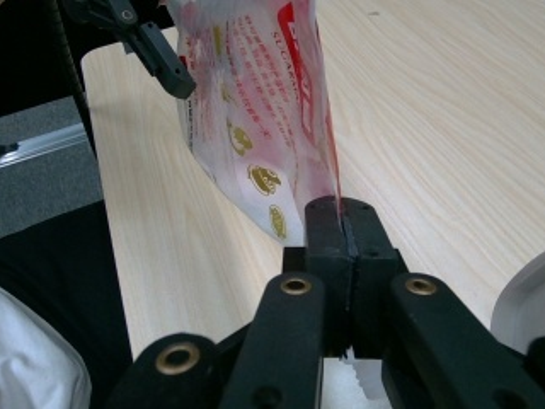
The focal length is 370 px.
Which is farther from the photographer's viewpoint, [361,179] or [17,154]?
[17,154]

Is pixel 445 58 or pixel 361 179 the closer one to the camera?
pixel 361 179

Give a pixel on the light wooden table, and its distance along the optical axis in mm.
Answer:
(489, 120), 354 mm

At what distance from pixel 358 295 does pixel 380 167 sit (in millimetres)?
274

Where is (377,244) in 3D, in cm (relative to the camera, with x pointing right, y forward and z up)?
(2.4, 8.3, -0.9)

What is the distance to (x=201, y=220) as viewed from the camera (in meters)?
0.328

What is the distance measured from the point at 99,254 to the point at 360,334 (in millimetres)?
391

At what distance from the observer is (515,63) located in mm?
396

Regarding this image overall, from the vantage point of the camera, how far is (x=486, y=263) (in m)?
0.272

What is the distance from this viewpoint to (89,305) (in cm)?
38.5

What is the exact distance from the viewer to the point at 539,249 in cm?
27.2

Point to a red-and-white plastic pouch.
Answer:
(259,109)

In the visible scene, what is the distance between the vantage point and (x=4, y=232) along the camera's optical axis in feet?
3.696

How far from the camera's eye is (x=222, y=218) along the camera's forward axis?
326mm

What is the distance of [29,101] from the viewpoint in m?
1.236

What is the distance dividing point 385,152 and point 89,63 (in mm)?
386

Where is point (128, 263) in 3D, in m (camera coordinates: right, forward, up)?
(-0.116, 0.312, -0.048)

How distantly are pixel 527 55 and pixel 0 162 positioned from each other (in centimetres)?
146.0

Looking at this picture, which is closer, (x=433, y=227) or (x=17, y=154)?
(x=433, y=227)
